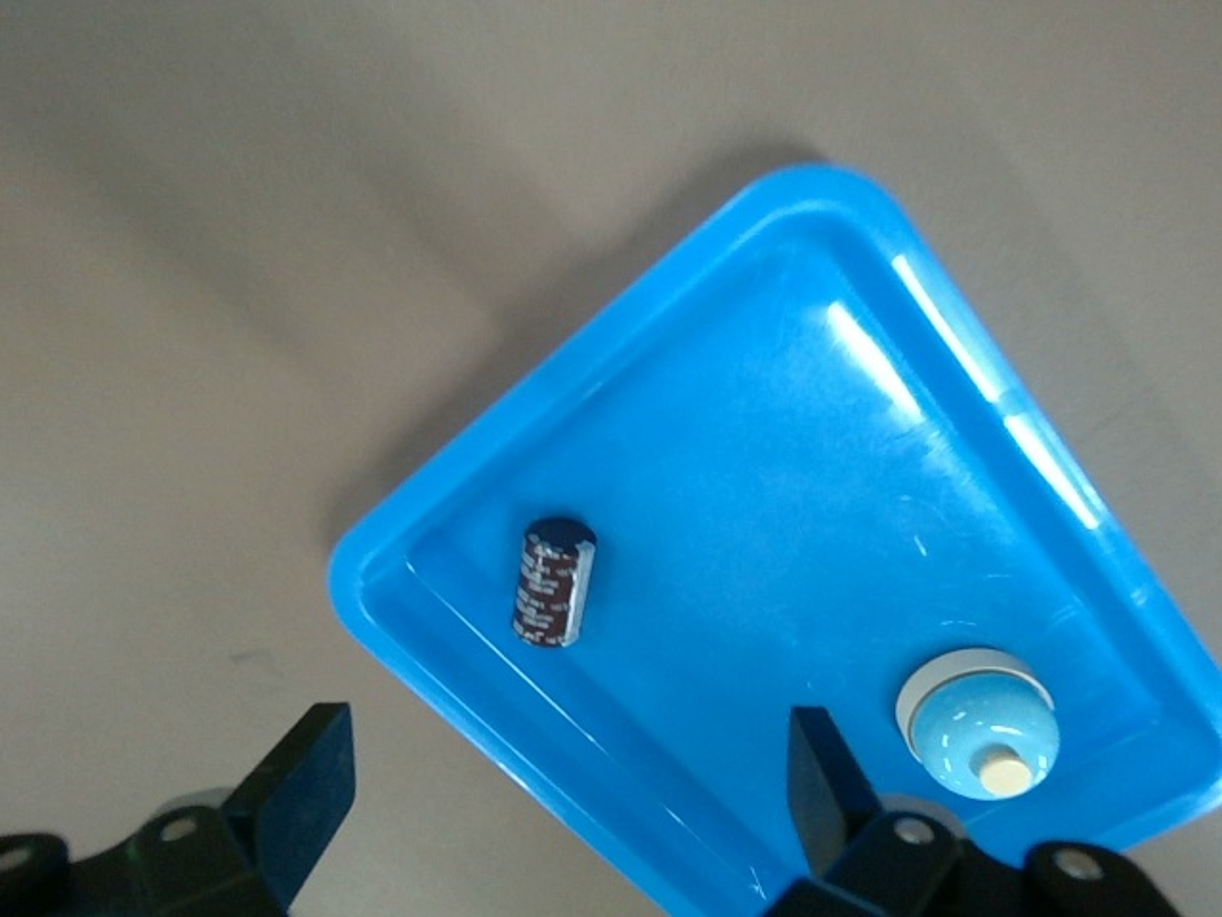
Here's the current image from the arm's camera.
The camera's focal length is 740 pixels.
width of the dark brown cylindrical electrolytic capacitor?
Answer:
27 millimeters
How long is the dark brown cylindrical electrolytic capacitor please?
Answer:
52 millimeters
